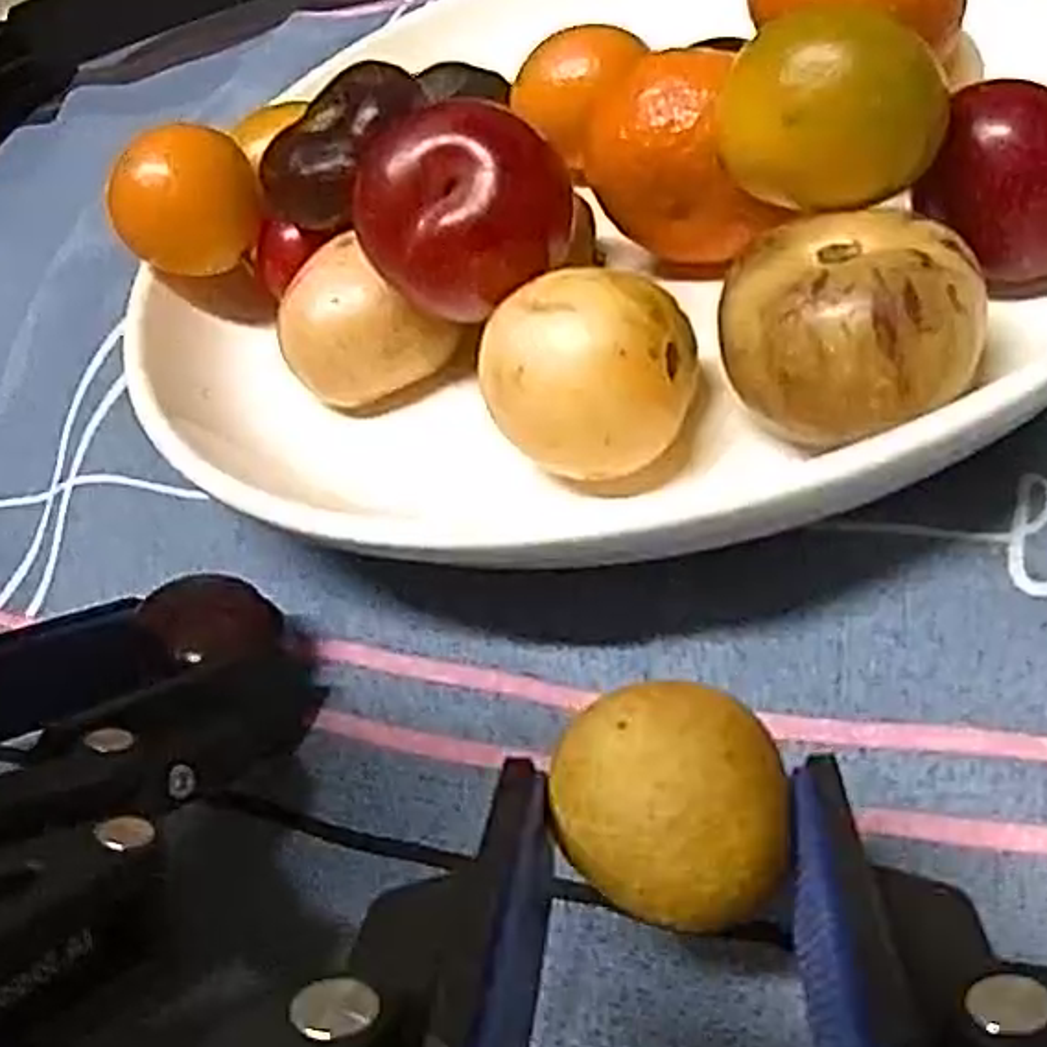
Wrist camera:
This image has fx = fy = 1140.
Q1. If the yellow fruit at (666, 780) is ranked as less distant from the camera than the large orange at (666, 188), is that ranking correct or wrong?
A1. correct

Q2. In a Cartesian frame with y pointing up over the image, would subtracting the y of the yellow fruit at (666, 780) from the y of the large orange at (666, 188) give a negative or positive number?
A2. positive

